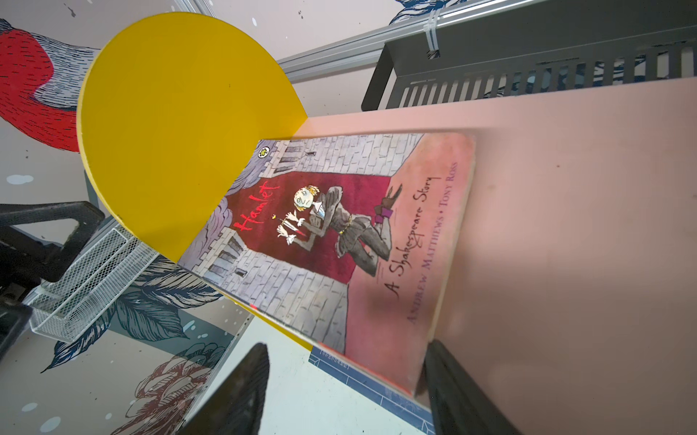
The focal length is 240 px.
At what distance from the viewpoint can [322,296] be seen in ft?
0.42

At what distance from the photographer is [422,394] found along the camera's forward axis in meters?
0.09

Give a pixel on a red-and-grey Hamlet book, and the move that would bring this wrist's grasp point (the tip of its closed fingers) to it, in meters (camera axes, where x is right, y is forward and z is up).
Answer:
[331, 241], offset (-0.008, 0.052, 0.035)

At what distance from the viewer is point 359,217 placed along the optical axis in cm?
14.7

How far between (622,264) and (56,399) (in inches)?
30.03

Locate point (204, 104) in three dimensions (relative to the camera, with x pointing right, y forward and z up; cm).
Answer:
(-11.7, 20.1, 8.4)

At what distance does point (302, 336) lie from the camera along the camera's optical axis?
0.401ft

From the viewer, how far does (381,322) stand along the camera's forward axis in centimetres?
11.0

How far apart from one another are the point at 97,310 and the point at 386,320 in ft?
1.70

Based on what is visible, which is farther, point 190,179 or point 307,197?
point 190,179

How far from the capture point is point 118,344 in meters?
0.49

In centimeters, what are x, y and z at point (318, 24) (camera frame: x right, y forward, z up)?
(-5.2, 43.5, 31.5)

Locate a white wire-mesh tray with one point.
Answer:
[86, 278]

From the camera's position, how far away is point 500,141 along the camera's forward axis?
158mm

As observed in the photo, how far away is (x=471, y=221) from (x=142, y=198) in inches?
8.54

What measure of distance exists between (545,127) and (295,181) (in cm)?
17.0

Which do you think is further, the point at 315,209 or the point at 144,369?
the point at 144,369

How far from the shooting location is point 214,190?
0.705 ft
